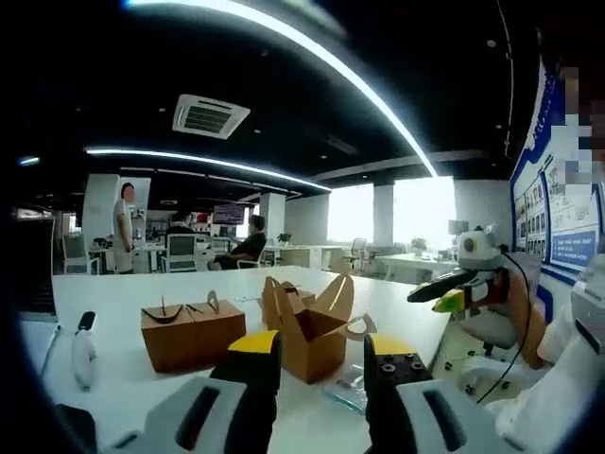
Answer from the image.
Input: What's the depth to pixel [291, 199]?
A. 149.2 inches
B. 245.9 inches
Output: B.
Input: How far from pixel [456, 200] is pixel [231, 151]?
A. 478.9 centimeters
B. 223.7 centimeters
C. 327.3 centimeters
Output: A.
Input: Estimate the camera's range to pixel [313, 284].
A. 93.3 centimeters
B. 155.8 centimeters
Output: A.
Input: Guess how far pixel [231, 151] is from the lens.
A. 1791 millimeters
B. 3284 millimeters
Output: B.
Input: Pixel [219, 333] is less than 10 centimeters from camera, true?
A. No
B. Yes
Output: A.
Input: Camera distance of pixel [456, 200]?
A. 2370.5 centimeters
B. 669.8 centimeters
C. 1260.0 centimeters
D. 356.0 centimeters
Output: D.
